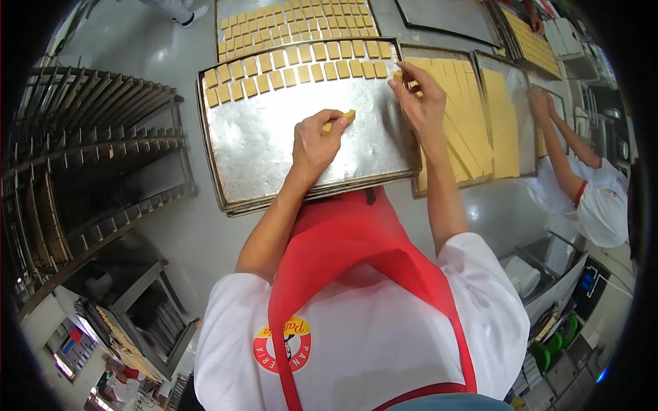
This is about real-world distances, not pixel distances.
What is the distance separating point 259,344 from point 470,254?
12.70 inches

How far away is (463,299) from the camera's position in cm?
21.1

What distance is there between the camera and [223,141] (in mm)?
394

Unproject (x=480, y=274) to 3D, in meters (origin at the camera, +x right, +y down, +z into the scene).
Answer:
(0.229, 0.089, 0.231)

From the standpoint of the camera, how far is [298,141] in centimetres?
32.6

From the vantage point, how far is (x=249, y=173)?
0.43 m

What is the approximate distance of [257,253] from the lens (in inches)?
13.88

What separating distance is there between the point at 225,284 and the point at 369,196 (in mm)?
449

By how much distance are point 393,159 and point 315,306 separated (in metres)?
0.35

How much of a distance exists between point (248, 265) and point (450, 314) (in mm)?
326

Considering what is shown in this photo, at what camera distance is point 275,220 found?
34.3cm

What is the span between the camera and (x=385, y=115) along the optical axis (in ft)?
1.32

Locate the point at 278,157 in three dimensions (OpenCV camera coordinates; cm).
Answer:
(-9.1, -11.6, 42.7)

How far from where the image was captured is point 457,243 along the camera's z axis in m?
0.31

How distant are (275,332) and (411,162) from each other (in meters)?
0.42

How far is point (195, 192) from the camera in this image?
47.01 inches

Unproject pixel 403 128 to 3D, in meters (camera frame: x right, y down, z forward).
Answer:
(0.176, -0.184, 0.410)
